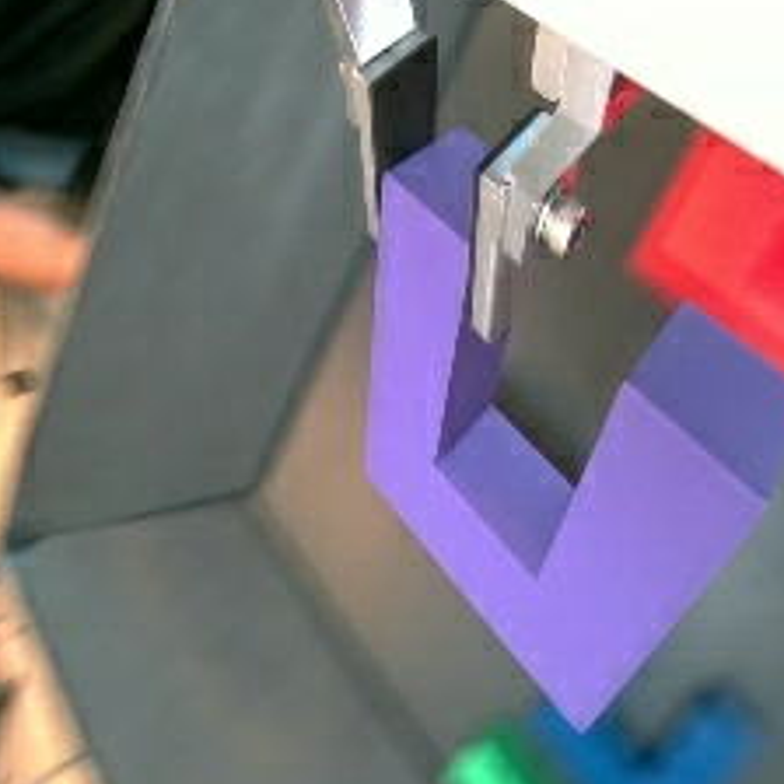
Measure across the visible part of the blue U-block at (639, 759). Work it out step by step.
Actual span: about 13.0 cm
Opposite edges: (556, 763), (758, 755)
Apparent span = sqrt((758 - 556)^2 + (763 - 755)^2) = 202 px
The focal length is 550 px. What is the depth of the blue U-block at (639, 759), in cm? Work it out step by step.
Distance = focal length * actual span / apparent span = 550 * 13.0 / 202 = 35.4 cm
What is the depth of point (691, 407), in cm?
10.8
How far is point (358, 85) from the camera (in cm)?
12.9
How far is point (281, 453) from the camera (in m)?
0.546
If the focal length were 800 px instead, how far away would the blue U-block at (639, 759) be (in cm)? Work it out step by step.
Distance = focal length * actual span / apparent span = 800 * 13.0 / 202 = 51.5 cm
